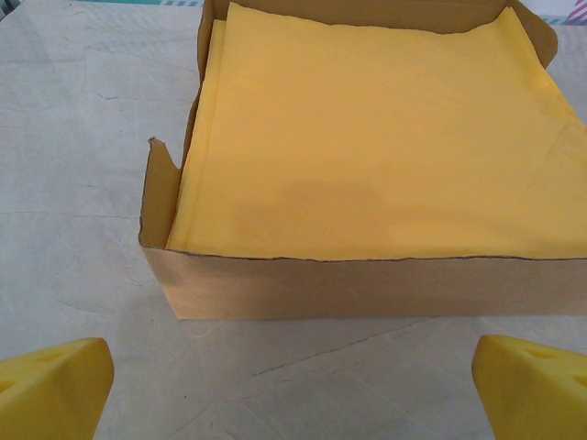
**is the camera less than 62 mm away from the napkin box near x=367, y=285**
no

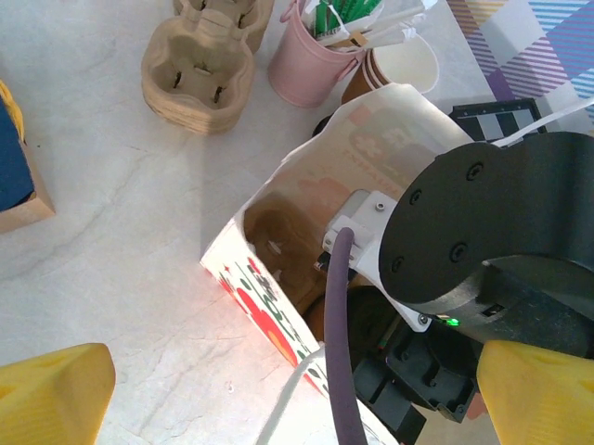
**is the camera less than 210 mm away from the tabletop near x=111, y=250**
no

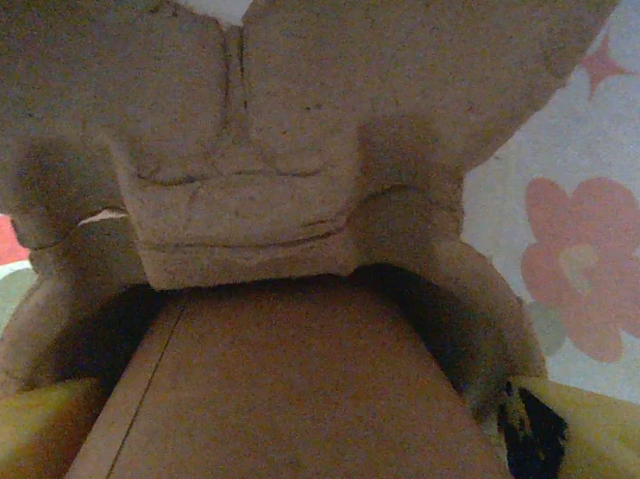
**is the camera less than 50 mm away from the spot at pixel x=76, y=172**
no

